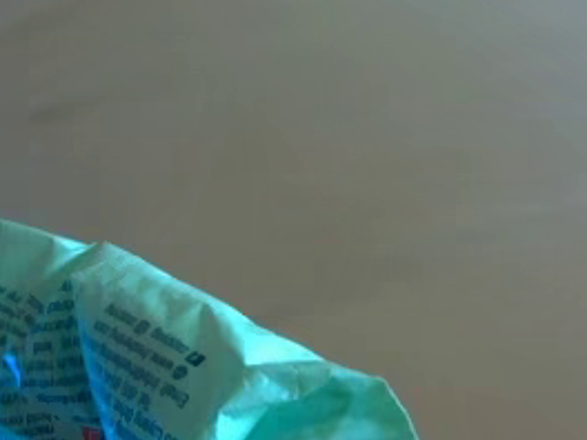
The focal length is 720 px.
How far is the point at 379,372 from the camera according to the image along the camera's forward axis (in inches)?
11.58

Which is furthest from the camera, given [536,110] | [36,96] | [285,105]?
[536,110]

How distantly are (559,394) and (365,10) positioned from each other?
17.8 centimetres

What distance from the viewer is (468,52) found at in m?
0.267

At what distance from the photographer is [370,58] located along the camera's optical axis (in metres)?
0.259

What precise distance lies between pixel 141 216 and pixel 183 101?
4.4cm

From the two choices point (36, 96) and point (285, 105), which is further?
point (285, 105)

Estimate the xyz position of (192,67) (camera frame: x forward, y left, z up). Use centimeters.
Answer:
(24.4, 3.5, 5.2)

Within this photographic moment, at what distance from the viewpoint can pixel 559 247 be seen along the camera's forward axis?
0.978 ft

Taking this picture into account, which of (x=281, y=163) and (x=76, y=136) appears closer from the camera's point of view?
(x=76, y=136)

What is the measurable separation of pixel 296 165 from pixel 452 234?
2.63 inches

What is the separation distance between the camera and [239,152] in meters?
0.256

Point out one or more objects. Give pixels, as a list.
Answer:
- crumpled packet [52,398]

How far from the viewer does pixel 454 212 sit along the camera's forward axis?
283 millimetres

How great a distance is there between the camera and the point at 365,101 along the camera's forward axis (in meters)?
0.262

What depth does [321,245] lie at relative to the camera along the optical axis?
273 mm

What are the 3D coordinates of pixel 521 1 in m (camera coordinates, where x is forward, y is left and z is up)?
(0.267, -0.077, 0.076)

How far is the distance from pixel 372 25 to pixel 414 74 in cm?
2.3
